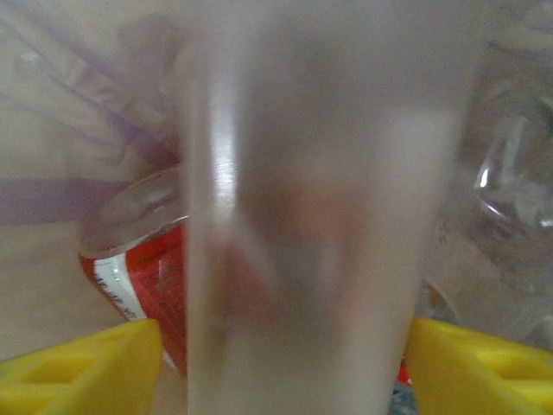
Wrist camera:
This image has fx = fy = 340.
Has the red-labelled bottle seen at (147,277) got more than 7 cm of space between it and the camera? Yes or no? -> Yes.
Has the surface at (28,294) got more than 5 cm of space between it and the camera? Yes or no? -> Yes.
Has the surface at (328,353) got more than 20 cm of space between it and the camera? Yes or no? -> No.
Has the surface at (237,326) got more than 18 cm of space between it and the camera? Yes or no? -> No.
Has the surface at (317,185) got more than 5 cm of space between it and the camera? Yes or no? -> Yes.
Has the surface at (169,275) got more than 30 cm of space between it and the camera? Yes or no? -> No.
I want to know how far the surface at (427,367) is from the camera. -> Approximately 8.1 cm.
